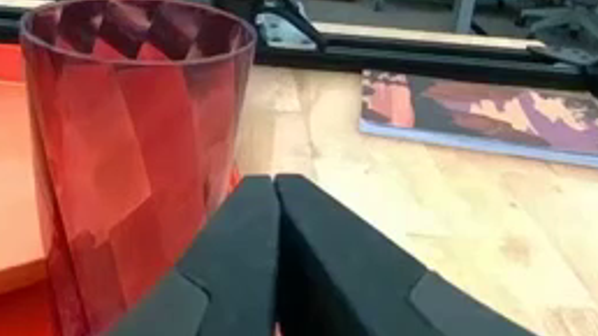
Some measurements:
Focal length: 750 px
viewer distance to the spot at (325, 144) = 58 centimetres
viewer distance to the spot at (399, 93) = 69 centimetres
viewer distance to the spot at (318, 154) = 56 centimetres
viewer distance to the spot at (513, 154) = 60 centimetres
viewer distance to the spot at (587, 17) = 397 centimetres
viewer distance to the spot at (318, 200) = 10 centimetres
